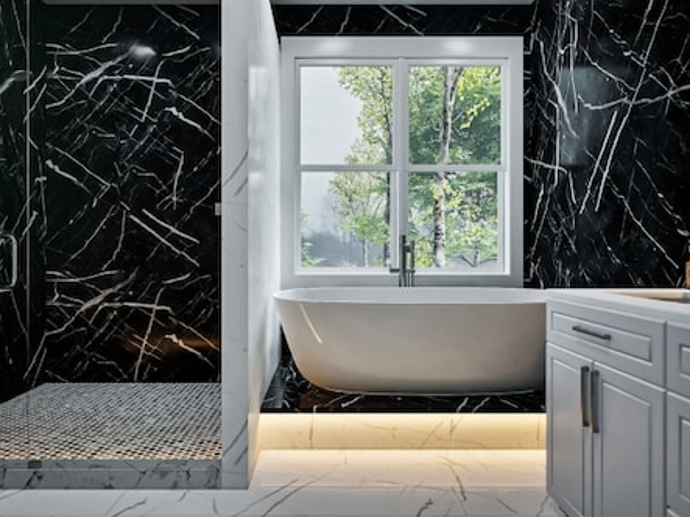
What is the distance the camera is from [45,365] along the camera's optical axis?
4104 mm

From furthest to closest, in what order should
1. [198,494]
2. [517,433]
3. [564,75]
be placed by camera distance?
[564,75] > [517,433] > [198,494]

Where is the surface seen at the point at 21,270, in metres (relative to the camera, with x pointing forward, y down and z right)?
(3.51, 0.06, -1.76)

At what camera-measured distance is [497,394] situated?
3389 millimetres

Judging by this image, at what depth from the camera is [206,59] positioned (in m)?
4.29

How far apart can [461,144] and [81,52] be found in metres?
2.63

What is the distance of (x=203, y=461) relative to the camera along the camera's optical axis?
9.05 ft

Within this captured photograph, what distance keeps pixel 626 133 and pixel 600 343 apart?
1.55 meters

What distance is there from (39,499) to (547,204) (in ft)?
10.7

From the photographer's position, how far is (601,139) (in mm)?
3430

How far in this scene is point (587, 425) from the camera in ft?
6.99

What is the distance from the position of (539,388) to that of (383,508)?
1.28 metres

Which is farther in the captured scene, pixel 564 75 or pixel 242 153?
pixel 564 75

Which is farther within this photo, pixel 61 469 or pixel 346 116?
pixel 346 116

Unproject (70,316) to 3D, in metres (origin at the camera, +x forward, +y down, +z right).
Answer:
(4.15, 0.37, -1.76)

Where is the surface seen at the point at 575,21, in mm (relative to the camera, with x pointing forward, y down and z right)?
(3729, -1339, 1297)

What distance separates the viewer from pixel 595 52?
350 centimetres

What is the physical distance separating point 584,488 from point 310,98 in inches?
127

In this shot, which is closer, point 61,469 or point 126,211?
point 61,469

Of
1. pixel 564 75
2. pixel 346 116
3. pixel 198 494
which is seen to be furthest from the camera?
pixel 346 116

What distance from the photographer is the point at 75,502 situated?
8.44ft

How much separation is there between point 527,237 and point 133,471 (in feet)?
9.85

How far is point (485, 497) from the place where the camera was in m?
2.64
